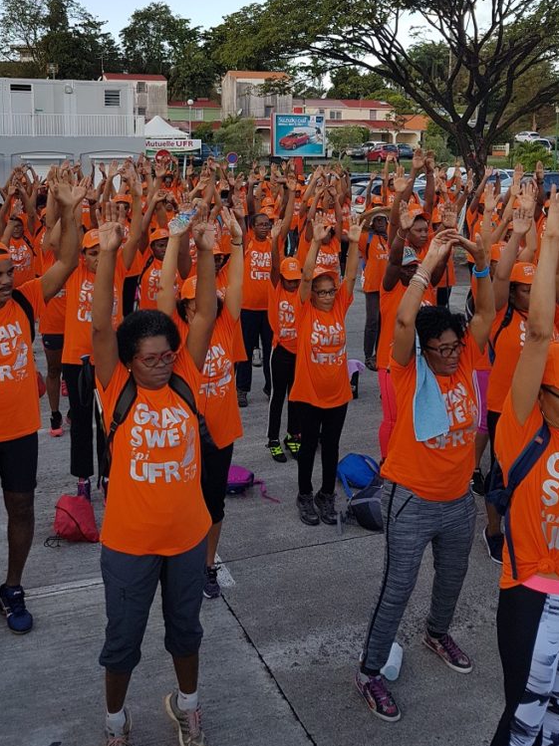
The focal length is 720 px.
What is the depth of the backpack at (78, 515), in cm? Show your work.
Edges: (76, 494), (76, 543)
Physical size ≈ 30.9 cm
Size in the image = 543 − 494 = 49 px
Distance = focal length × physical size ÷ size in the image = 720 × 30.9 ÷ 49 = 454.0 cm
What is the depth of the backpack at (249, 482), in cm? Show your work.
Edges: (227, 491), (279, 500)
Physical size ≈ 39.0 cm
Size in the image = √((279 − 227)² + (500 − 491)²) = 53 px
Distance = focal length × physical size ÷ size in the image = 720 × 39.0 ÷ 53 = 529.8 cm
